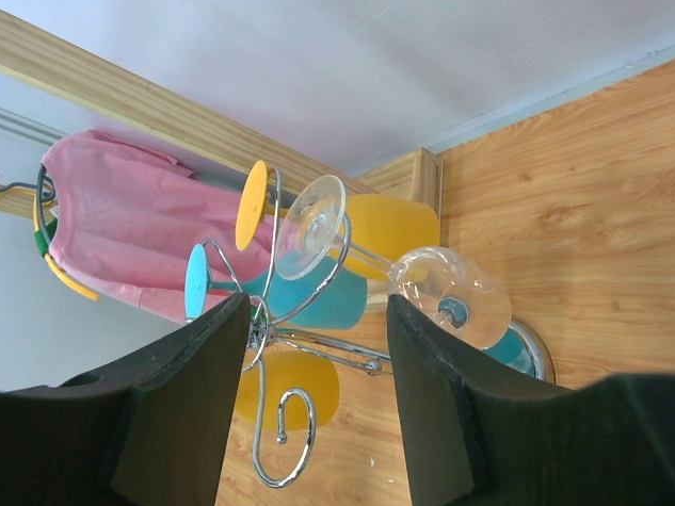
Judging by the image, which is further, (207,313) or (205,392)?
(207,313)

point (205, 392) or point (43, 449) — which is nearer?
point (43, 449)

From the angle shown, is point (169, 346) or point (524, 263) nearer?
point (169, 346)

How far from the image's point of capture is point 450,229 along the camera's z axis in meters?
0.60

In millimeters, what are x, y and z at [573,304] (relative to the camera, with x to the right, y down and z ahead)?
(252, 55, 442)

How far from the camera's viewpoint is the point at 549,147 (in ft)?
1.69

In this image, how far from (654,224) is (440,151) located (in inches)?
12.93

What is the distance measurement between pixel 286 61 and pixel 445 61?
0.21 metres

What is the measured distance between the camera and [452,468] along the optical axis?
7.2 cm

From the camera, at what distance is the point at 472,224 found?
1.890 feet

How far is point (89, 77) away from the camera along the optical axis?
36.5 cm

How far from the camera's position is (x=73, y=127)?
32.78 inches

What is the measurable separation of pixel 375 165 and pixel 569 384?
0.50 meters

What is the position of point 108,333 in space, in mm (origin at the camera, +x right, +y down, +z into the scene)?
(-498, 176, 893)

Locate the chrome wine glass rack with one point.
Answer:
(261, 395)

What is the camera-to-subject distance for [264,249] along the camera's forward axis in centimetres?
89.1

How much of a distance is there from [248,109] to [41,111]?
444 millimetres

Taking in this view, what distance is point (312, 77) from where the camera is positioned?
23.07 inches
